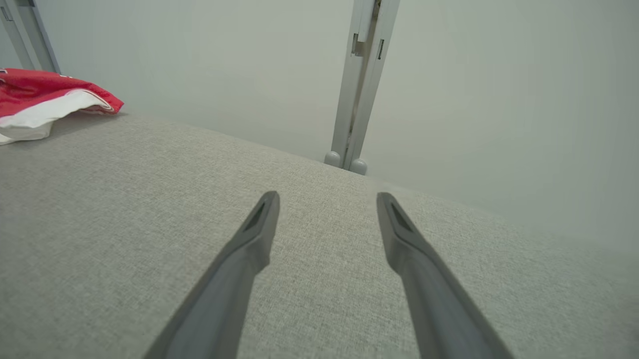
In this image, the depth of the point at (468,31) is roughly 41.7 centimetres.
The range from the camera to the point at (516,306) is 17.6 centimetres.
The z-distance from the camera to the point at (184,285) is 15.7 centimetres.
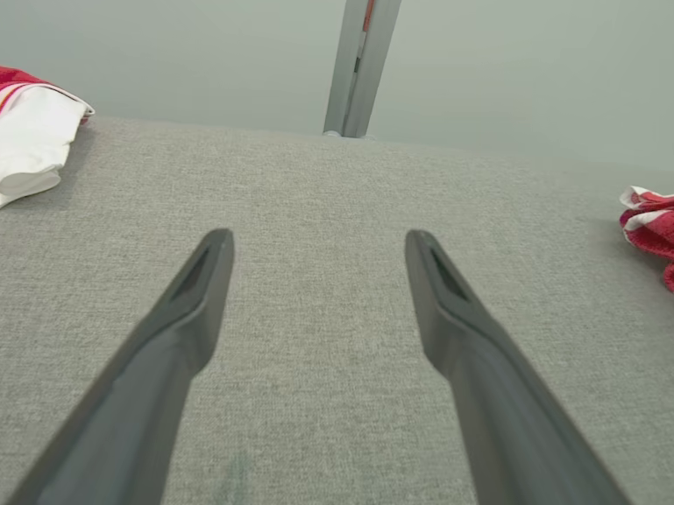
In this image, the depth of the vertical post at (365,23) is roughly 60.6 centimetres.
The range from the camera to the point at (291,38) is 58.9 centimetres.
The z-distance from the camera to the point at (22,191) is 22.8 centimetres.
